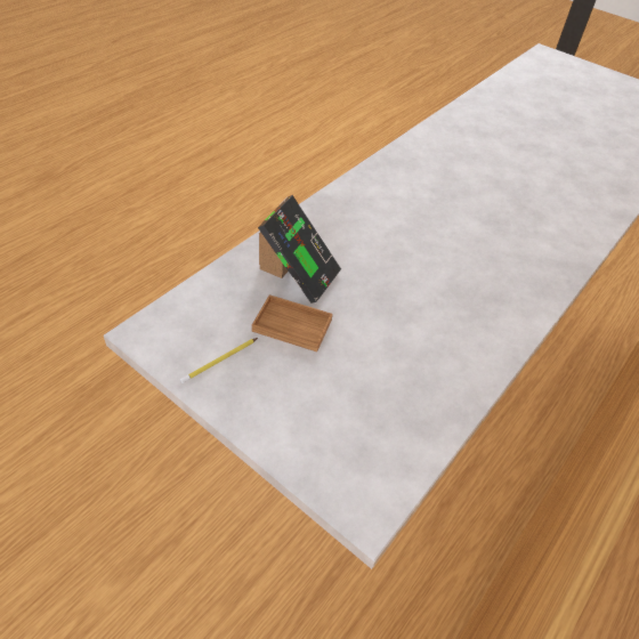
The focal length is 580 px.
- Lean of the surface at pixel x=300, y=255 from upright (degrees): 41
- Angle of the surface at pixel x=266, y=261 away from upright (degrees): 0
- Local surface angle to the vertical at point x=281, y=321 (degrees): 90
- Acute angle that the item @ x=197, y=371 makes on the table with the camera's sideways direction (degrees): 40
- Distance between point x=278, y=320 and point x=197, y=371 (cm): 16.4
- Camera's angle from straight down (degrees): 42
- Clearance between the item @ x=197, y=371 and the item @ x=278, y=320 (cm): 0.9
